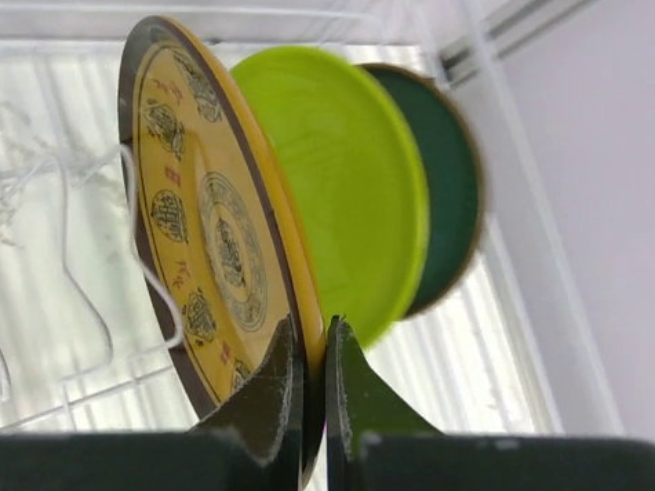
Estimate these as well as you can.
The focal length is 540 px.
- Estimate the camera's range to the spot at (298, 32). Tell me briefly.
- About 14.5 in.
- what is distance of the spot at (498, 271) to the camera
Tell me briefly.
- 19.3 in or so.
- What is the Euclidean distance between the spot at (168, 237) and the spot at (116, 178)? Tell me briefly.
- Approximately 4.0 in.
